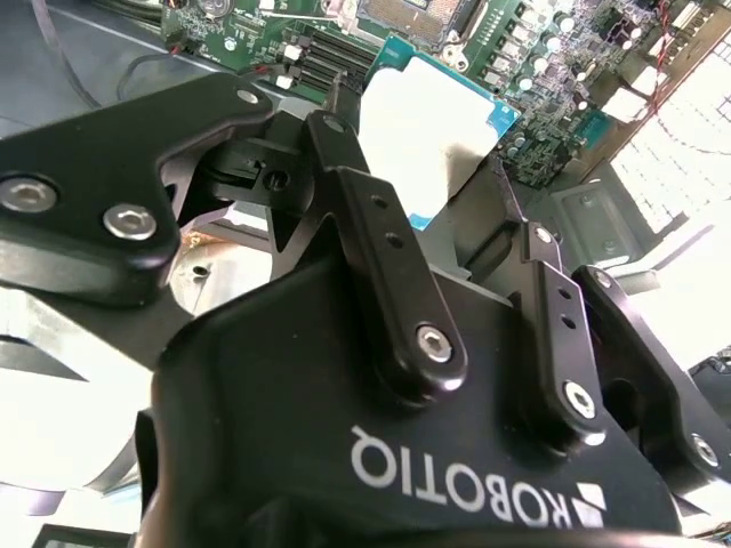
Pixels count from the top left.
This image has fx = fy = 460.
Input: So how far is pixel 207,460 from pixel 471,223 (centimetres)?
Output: 10.1
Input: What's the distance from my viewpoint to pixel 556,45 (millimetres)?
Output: 287
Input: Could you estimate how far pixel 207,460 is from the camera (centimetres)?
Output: 4.5
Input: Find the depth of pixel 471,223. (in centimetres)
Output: 12.8
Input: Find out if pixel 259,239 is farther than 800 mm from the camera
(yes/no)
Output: no
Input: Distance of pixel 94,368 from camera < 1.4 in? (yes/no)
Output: no
